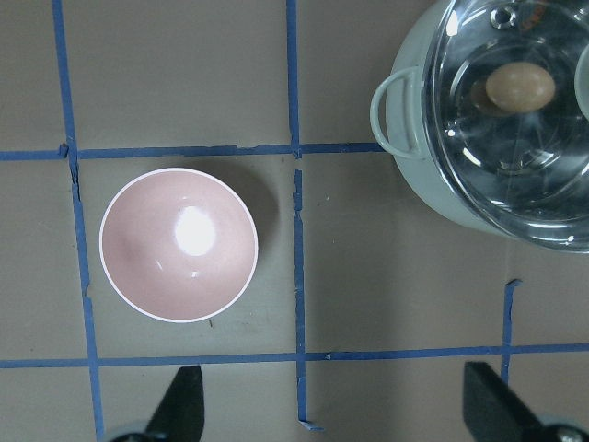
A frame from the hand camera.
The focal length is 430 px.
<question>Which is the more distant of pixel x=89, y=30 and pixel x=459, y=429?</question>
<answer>pixel x=459, y=429</answer>
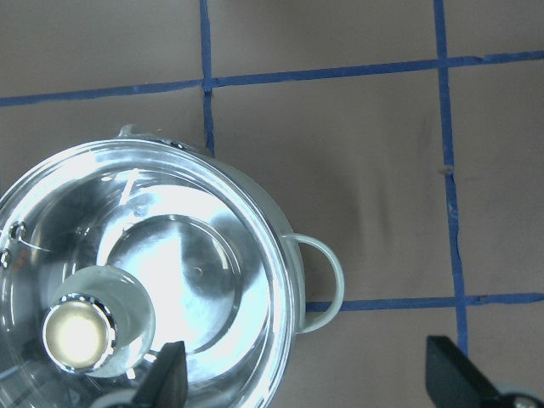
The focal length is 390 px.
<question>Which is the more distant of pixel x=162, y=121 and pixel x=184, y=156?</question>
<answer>pixel x=162, y=121</answer>
